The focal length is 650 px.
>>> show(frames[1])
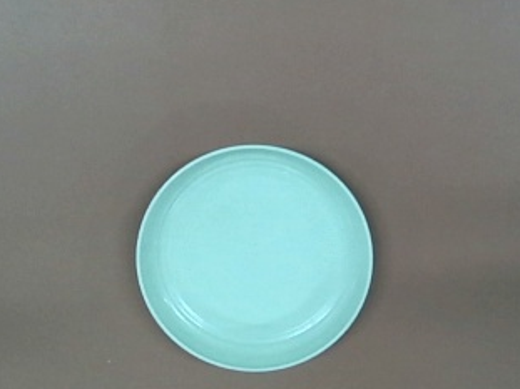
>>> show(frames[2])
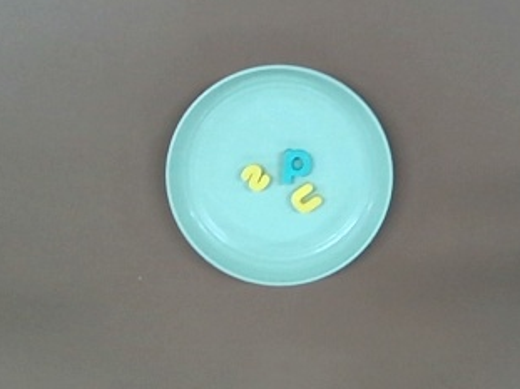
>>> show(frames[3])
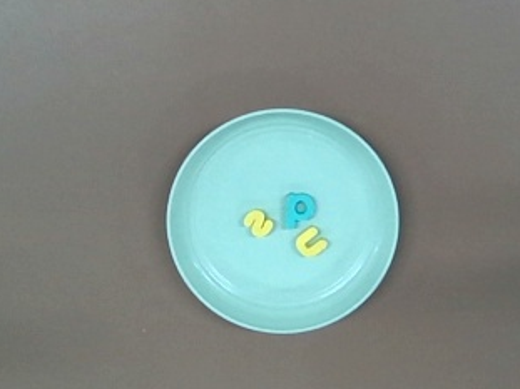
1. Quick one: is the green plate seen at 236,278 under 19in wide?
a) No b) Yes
b)
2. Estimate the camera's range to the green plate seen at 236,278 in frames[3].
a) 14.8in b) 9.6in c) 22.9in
c)
